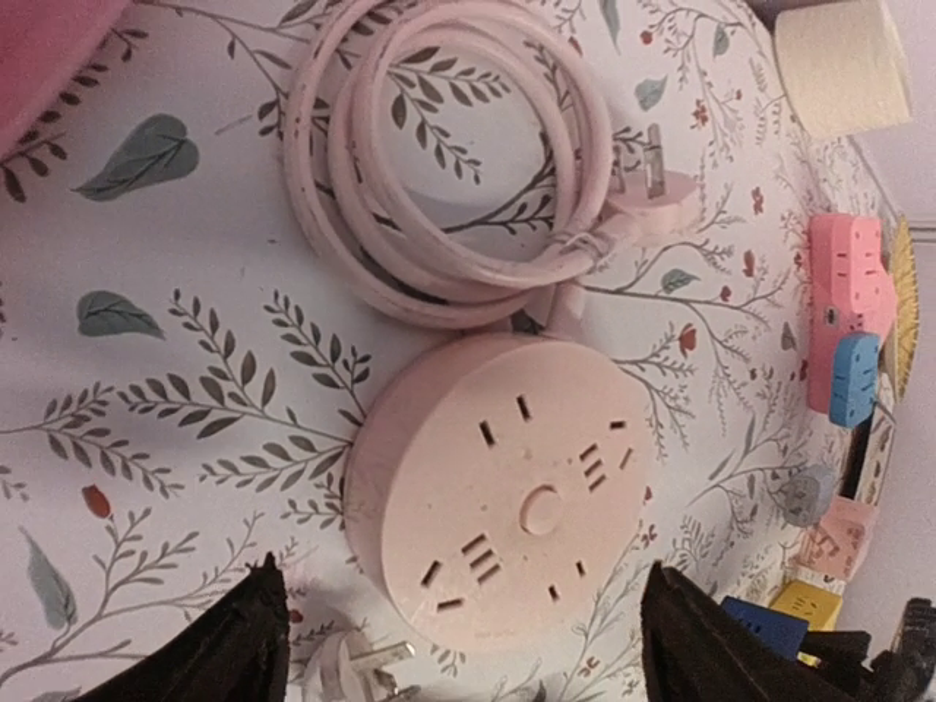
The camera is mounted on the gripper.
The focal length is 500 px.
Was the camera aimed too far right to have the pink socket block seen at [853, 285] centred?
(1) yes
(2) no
2
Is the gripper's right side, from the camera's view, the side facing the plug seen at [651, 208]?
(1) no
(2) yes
2
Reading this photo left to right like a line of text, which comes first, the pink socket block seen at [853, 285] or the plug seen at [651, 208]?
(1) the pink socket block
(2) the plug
2
